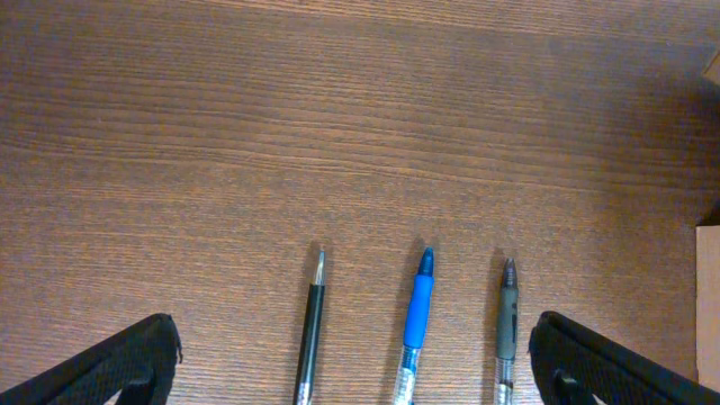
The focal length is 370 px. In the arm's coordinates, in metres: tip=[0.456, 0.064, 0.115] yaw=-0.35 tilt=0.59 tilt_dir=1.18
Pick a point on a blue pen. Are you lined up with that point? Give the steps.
Blue pen: at (416, 322)
Going straight down, the gripper lands at: (352, 287)
Offset right in the picture ≈ 0.036 m
Offset up in the picture ≈ -0.018 m
Picture right, in the arm's axes = (cos(yaw), sin(yaw)) = (cos(-0.35), sin(-0.35)) = (0.939, -0.343)
Picture up, in the arm's axes = (-sin(yaw), cos(yaw)) = (0.343, 0.939)
Move = offset right × picture right + offset up × picture up = 0.036 × (0.939, -0.343) + (-0.018) × (0.343, 0.939) = (0.028, -0.029) m
Goal = tip + move = (0.456, 0.064) + (0.028, -0.029) = (0.484, 0.035) m
Length of the move = √(0.028² + (-0.029)²) = 0.040 m
Lined up (within 0.02 m)? 0.040 ≥ 0.02, so no
